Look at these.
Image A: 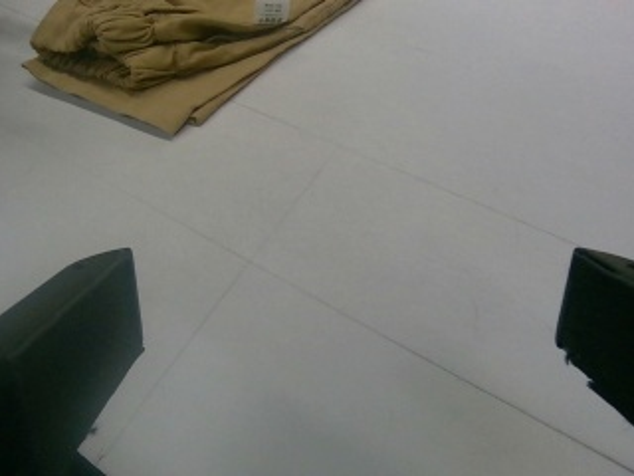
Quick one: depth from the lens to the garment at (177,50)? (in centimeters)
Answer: 26.8cm
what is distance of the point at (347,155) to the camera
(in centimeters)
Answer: 25.4cm
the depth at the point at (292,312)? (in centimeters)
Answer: 20.3cm
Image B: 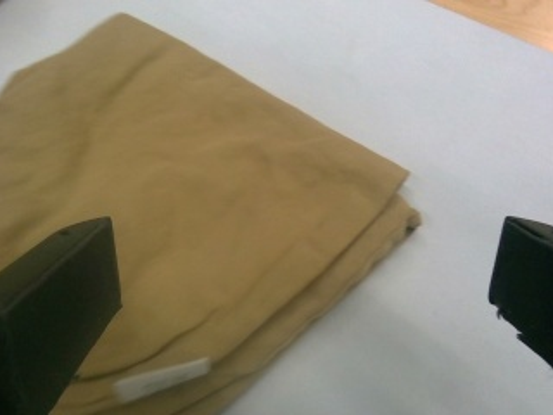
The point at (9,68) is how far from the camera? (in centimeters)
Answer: 22.1cm
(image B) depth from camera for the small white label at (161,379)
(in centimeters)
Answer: 11.8cm
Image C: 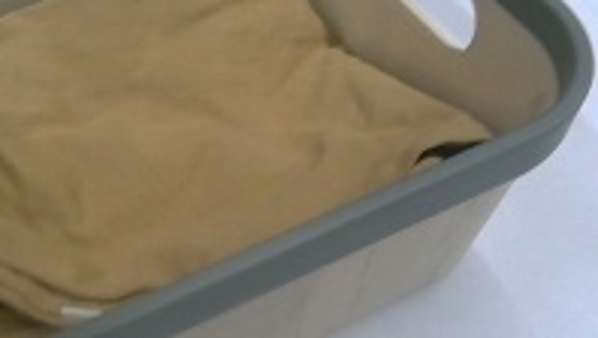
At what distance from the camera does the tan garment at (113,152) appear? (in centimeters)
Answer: 22.5cm
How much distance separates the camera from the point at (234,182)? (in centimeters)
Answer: 22.9cm
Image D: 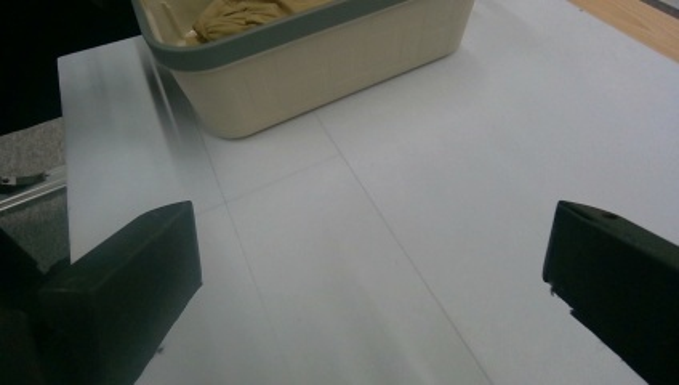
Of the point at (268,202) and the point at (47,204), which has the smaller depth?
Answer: the point at (268,202)
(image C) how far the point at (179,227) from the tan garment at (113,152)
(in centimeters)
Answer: 3.6cm
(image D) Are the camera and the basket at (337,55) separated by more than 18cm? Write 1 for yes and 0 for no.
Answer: 1
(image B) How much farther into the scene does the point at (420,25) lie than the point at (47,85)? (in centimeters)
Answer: 4.5cm
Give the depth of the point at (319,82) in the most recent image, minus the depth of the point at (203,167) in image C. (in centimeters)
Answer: 3.5cm
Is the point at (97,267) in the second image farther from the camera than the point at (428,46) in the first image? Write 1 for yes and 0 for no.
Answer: 0
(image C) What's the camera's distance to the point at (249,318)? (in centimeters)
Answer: 16.6cm
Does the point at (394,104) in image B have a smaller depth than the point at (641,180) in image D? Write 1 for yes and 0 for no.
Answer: 1
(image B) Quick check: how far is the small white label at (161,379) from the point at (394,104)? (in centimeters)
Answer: 16.1cm
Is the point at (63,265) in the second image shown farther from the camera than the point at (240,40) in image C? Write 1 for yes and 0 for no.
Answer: 0
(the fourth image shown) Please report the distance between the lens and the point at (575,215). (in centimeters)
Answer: 7.9cm
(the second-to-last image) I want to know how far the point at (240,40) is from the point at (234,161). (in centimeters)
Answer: 5.3cm
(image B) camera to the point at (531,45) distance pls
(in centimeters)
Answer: 20.3cm
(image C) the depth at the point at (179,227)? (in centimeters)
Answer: 21.8cm
